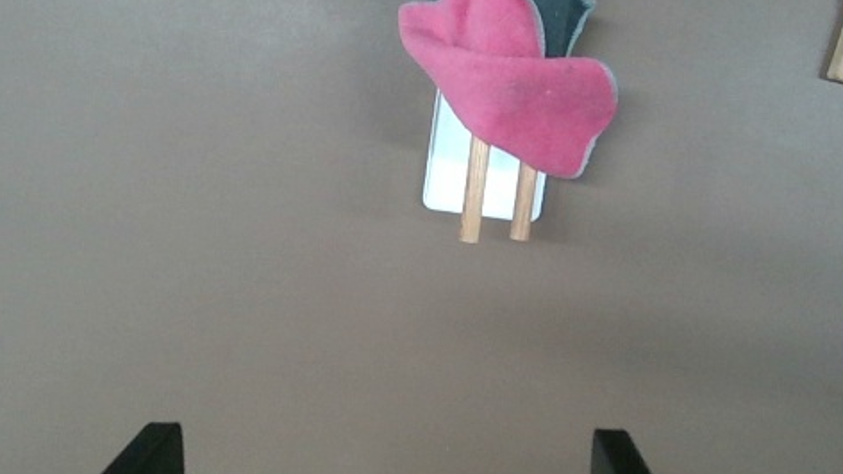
(1) 10 cm wide hole, the magenta cloth pass or not
Write 1 for yes and 0 for no.
Solution: 1
(2) For the magenta cloth and the white tray, whose distance to the camera is larger? Tell me briefly.
Solution: It's the white tray.
(3) wondering how long the magenta cloth is
Give it in cm. Tell me briefly.
Solution: I'd put the magenta cloth at 16.6 cm.
